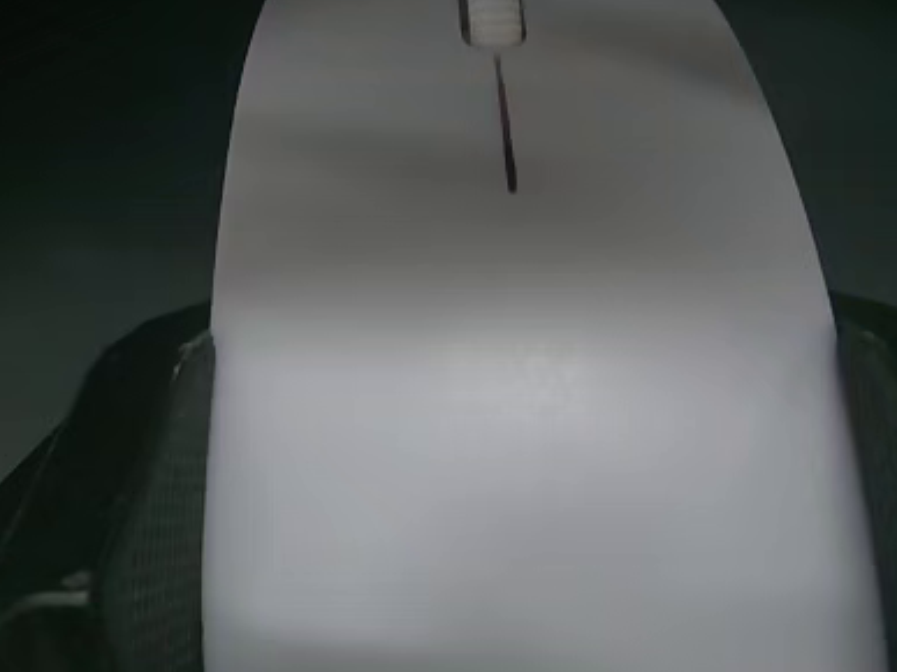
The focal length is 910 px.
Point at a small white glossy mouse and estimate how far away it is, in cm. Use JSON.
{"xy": [538, 522], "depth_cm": 7.1}
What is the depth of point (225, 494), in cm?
7.3
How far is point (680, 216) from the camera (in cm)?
8.3
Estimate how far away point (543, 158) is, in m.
0.086
